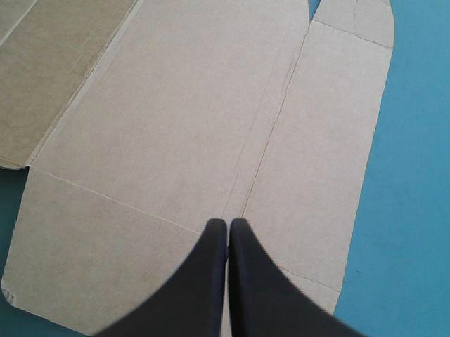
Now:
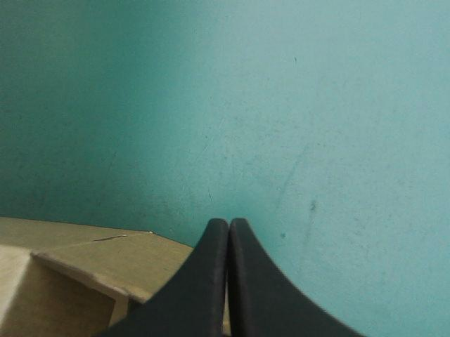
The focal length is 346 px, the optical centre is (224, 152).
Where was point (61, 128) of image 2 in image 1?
out of view
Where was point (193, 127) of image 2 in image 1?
out of view
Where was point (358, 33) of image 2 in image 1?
out of view
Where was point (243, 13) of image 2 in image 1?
out of view
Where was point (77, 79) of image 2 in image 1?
out of view
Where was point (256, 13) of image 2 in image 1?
out of view
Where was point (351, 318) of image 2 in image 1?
[349, 132]
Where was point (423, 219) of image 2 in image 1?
[412, 81]
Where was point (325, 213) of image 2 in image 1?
[338, 59]
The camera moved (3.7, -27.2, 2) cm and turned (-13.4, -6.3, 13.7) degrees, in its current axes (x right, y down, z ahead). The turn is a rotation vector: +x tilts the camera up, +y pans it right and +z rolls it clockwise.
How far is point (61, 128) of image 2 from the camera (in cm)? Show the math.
Same point in image 1: out of view, so can't triangulate
Depth: about 33.6 cm
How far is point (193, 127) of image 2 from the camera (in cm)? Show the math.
Same point in image 1: out of view, so can't triangulate
Depth: about 33.0 cm
